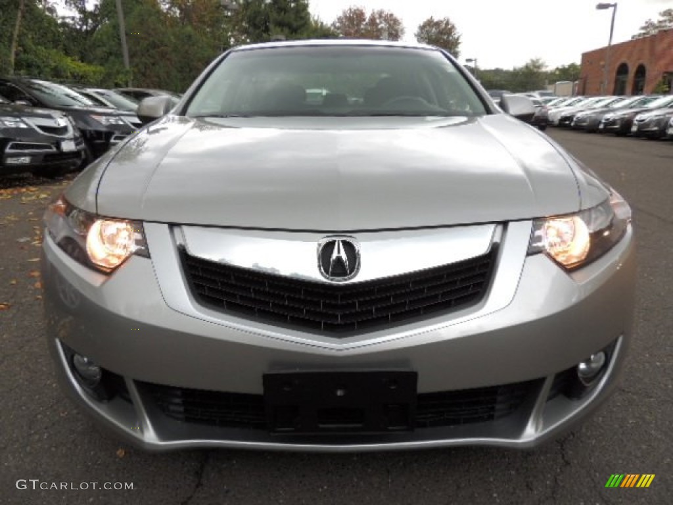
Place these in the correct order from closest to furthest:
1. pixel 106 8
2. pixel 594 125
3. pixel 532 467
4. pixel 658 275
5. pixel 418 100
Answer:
pixel 532 467, pixel 418 100, pixel 658 275, pixel 594 125, pixel 106 8

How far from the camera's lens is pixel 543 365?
4.79ft

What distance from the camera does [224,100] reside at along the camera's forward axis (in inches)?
106

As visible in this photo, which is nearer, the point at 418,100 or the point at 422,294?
the point at 422,294

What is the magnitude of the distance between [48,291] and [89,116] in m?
7.70

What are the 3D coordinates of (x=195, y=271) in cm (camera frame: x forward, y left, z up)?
(146, 37, -5)

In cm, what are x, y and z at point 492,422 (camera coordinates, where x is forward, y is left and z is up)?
(154, -44, -47)

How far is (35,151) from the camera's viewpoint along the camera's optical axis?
6.75m

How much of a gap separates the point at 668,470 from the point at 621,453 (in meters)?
0.14

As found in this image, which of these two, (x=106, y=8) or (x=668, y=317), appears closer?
(x=668, y=317)

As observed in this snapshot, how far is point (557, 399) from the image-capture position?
1588 millimetres

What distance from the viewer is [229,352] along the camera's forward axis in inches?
55.0

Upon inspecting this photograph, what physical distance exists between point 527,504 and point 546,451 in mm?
275

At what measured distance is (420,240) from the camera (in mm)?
1433

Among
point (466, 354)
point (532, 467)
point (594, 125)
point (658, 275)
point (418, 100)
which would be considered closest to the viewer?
point (466, 354)

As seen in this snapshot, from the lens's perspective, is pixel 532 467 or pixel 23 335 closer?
pixel 532 467

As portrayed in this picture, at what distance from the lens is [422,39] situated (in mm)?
55562

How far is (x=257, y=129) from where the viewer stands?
7.00ft

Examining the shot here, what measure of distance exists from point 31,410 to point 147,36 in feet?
83.4

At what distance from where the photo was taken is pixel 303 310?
4.68ft

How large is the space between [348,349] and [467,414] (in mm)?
423

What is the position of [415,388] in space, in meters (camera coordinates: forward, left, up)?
(1.41, -0.20, -0.35)

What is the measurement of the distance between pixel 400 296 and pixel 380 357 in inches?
6.5
